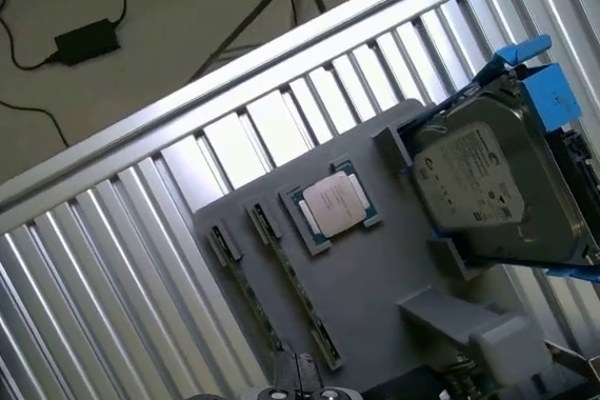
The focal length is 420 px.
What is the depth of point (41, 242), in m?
0.350
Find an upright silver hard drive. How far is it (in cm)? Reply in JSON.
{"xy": [500, 181], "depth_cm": 22.2}
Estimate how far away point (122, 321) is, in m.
0.349
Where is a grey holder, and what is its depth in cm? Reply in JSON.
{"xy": [379, 285], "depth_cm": 33.7}
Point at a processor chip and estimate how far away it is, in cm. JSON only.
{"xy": [336, 206], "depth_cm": 32.0}
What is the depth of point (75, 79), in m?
1.222
